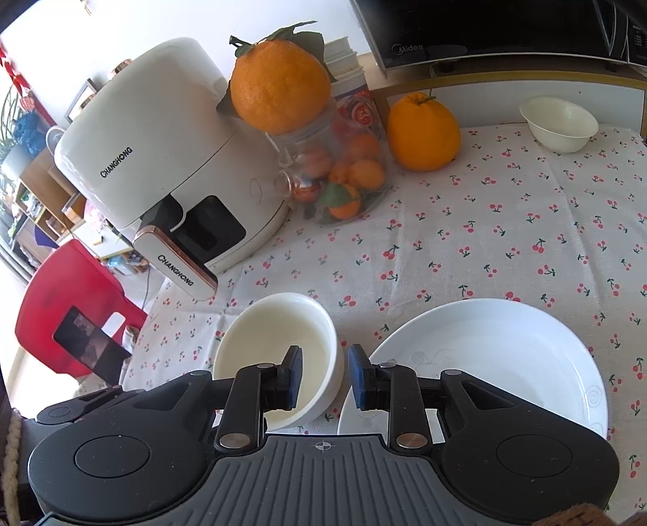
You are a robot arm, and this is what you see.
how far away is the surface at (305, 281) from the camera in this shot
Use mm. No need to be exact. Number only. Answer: 328
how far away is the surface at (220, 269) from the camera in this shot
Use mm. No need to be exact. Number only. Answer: 391
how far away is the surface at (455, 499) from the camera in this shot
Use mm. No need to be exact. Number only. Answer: 39
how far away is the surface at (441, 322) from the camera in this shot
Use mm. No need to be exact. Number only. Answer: 201
